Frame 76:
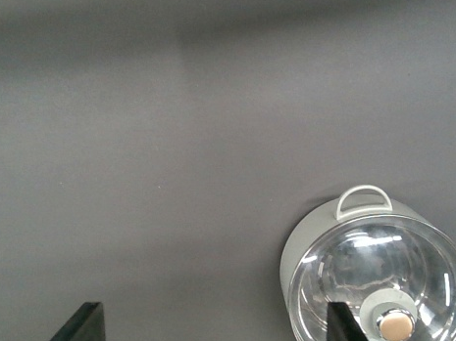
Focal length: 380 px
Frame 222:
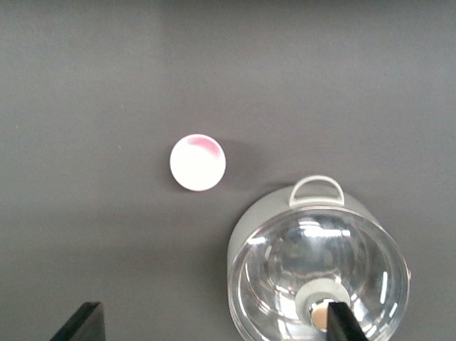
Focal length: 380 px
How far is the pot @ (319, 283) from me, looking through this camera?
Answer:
46.1cm
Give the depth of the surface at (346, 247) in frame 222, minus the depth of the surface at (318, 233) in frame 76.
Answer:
9.8cm
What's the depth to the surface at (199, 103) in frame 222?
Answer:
59.1cm
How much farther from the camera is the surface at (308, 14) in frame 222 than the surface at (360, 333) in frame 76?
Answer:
44.4cm
